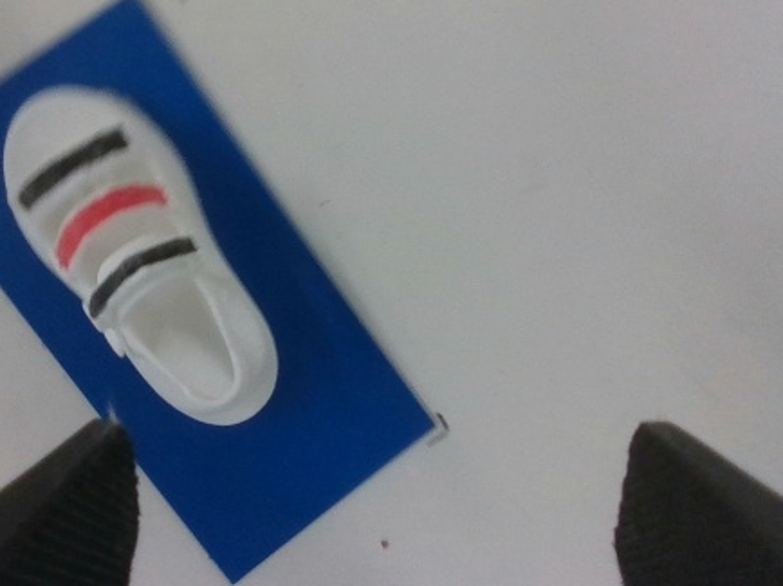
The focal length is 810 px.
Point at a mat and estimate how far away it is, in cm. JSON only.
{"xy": [320, 386], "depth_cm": 30.7}
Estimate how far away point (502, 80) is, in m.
0.314
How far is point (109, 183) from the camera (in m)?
0.257
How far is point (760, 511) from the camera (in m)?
0.089
